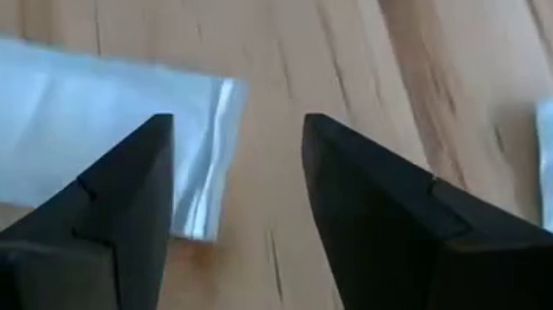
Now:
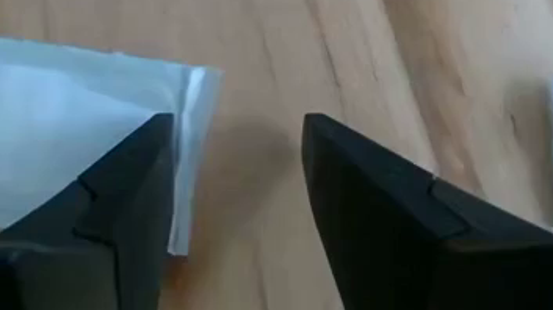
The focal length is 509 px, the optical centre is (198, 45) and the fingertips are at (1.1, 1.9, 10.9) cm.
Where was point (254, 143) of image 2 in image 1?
[274, 147]
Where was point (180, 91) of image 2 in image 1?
[212, 100]
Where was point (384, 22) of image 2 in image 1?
[389, 49]
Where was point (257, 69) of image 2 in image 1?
[278, 84]
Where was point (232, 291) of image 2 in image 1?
[252, 272]
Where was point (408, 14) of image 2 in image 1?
[410, 43]
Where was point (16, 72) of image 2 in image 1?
[71, 80]
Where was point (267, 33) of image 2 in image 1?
[287, 53]
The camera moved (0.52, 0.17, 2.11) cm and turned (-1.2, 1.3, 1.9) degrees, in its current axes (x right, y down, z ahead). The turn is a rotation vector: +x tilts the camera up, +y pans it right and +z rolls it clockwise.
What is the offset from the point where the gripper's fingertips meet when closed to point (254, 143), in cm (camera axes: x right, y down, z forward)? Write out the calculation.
Match in image 1: (274, 147)
Lens distortion: small
Corrected for the turn = (274, 147) rotated by (1.2, -1.3, -1.9) degrees = (265, 133)
Shift in x = 265 - 254 = 11 px
Pixels from centre = 265 - 198 = 67 px
Depth = (focal length * move right - pixels from centre * move ahead) / shift = (509 * 0.52 - 67 * 2.11) / 11 = (264.68 - 141.37) / 11 = 123.31 / 11 = 11.2 cm
Right of the camera = (x - centre x) * depth / focal length = (254 - 198) * 11.2 / 509 = 1.2 cm
Down from the camera = (y - centre y) * depth / focal length = (143 - 45) * 11.2 / 509 = 2.2 cm
Offset = (right, down, depth) - fingertips = (1.2, 2.2, 11.2) - (1.1, 1.9, 10.9) = (0.1, 0.3, 0.3) cm
Between the fingers? yes
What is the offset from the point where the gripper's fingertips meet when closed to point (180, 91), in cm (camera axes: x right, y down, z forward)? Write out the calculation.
Match in image 1: (212, 100)
Lens distortion: small
Corrected for the turn = (212, 100) rotated by (1.2, -1.3, -1.9) degrees = (202, 89)
Shift in x = 202 - 180 = 22 px
Pixels from centre = 202 - 198 = 4 px
Depth = (focal length * move right - pixels from centre * move ahead) / shift = (509 * 0.52 - 4 * 2.11) / 22 = (264.68 - 8.44) / 22 = 256.24 / 22 = 11.6 cm
Right of the camera = (x - centre x) * depth / focal length = (180 - 198) * 11.6 / 509 = -0.4 cm
Down from the camera = (y - centre y) * depth / focal length = (91 - 45) * 11.6 / 509 = 1.0 cm
Offset = (right, down, depth) - fingertips = (-0.4, 1.0, 11.6) - (1.1, 1.9, 10.9) = (-1.5, -0.9, 0.7) cm
Between the fingers? maybe
